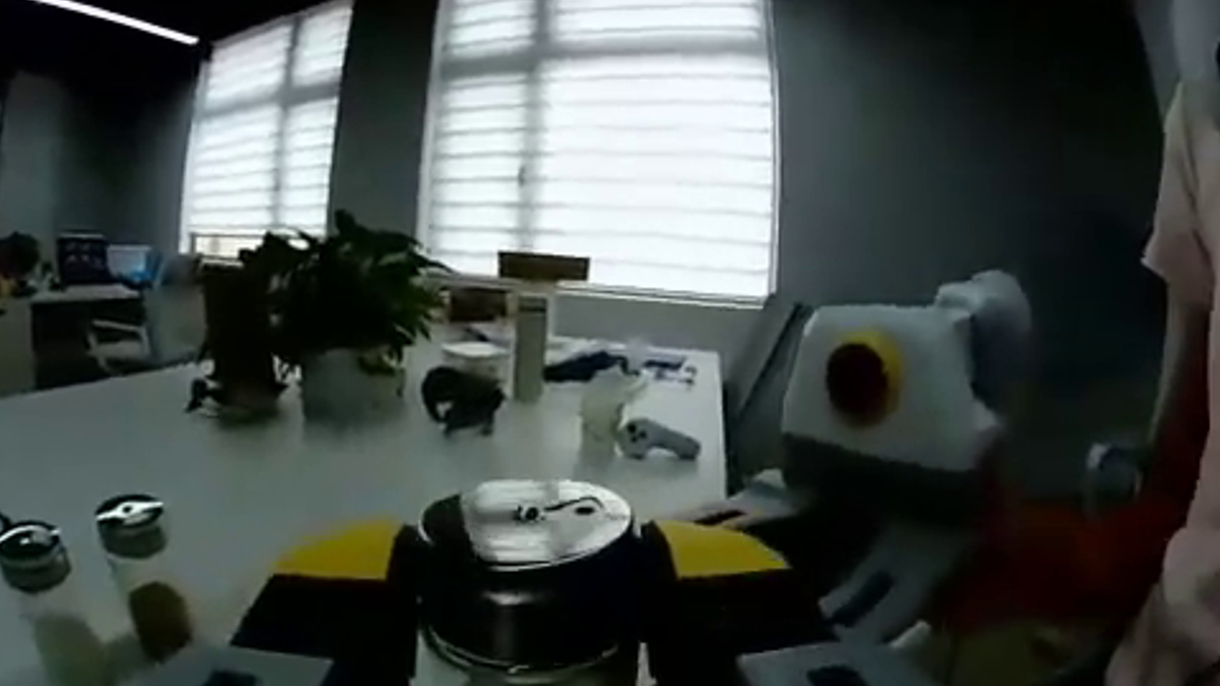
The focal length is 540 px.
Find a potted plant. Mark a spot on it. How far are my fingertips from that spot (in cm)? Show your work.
Where the fingertips would meet: pixel (524, 497), depth ≈ 12.4 cm
Potted plant: pixel (350, 294), depth ≈ 88.5 cm
Ahead = object depth - fingertip depth = 88.5 - 12.4 = 76.1 cm
Right of the fingertips ≈ -31.3 cm
Down from the fingertips ≈ -4.4 cm
Straight-line distance = √(ahead² + right² + down²) = √(76.1² + (-31.3)² + (-4.4)²) = 82.4 cm
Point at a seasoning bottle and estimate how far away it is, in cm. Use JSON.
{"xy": [128, 518], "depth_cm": 25.4}
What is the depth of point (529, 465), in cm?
75.3
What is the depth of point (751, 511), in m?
0.157
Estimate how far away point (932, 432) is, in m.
0.114
